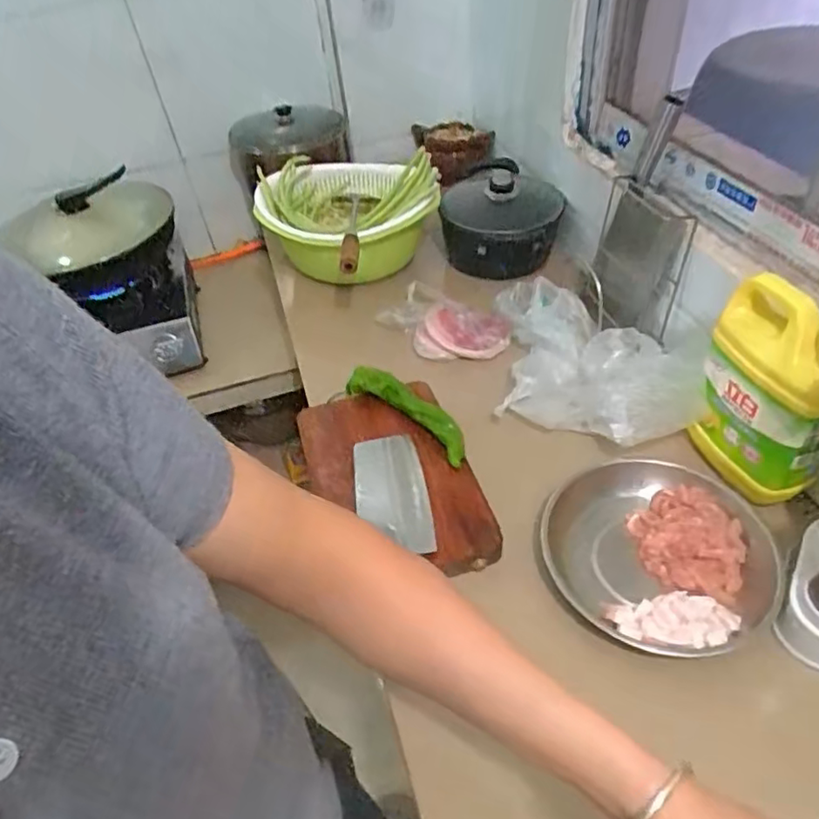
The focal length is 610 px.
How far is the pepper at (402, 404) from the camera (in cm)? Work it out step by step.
Edges: (351, 372), (465, 450)
Actual size ~ 17.4 cm
Size in the image = sqrt((465 - 351)**2 + (450 - 372)**2) = 138 px
Distance = focal length * actual size / size in the image = 610 * 17.4 / 138 = 76.9 cm
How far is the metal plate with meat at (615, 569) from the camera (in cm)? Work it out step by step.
Edges: (540, 558), (781, 558)
Actual size ~ 25.4 cm
Size in the image = 781 - 540 = 241 px
Distance = focal length * actual size / size in the image = 610 * 25.4 / 241 = 64.3 cm
